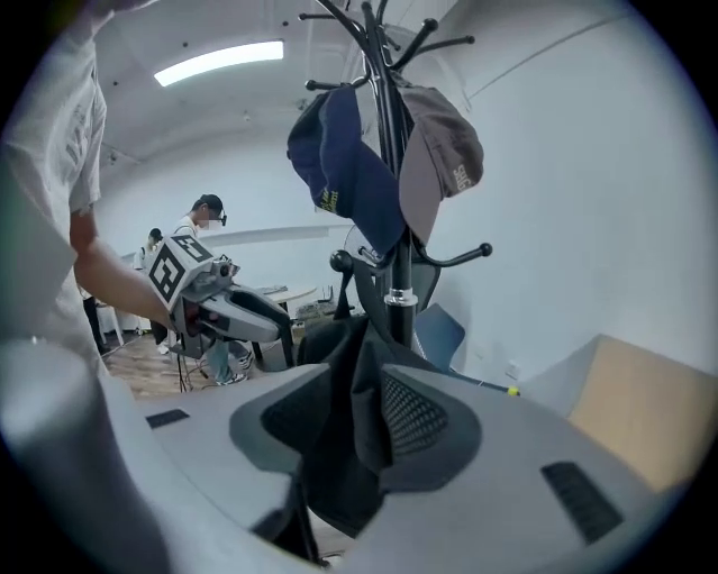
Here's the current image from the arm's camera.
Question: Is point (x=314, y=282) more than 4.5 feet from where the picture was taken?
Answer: yes

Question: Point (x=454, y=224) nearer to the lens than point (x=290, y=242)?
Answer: yes

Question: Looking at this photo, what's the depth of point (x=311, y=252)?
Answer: ~8.3 feet

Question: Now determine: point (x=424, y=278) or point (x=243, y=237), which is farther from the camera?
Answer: point (x=243, y=237)

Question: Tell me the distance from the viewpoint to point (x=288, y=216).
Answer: ~7.3 feet

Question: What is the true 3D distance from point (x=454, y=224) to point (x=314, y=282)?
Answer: ~6.8 feet

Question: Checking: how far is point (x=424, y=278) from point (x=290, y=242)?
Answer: ~6.8 feet

